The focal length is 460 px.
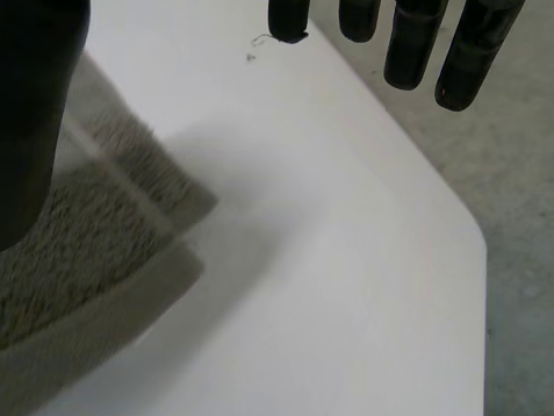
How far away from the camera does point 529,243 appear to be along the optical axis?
59.0 centimetres

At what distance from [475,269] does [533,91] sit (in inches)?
8.38

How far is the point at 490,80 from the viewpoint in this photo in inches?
20.84

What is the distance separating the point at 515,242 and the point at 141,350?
1.807 ft

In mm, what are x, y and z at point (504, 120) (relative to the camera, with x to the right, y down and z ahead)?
(269, -104, 541)

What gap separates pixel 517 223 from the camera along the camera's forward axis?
58.6cm

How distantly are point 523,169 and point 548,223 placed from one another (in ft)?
0.26

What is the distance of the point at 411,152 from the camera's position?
22.16 inches

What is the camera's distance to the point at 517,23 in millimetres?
496

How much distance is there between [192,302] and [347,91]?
0.39m

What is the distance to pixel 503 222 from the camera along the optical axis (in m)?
0.59

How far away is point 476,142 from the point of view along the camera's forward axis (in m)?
0.56

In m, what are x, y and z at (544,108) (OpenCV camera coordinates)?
(0.304, -0.113, 0.520)

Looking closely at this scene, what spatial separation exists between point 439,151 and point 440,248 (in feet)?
0.58

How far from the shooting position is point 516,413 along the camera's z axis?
0.70 meters

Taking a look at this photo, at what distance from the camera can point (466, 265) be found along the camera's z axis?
48.6 centimetres

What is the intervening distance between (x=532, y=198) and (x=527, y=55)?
173mm

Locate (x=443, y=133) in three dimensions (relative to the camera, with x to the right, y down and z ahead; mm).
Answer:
(208, -94, 574)
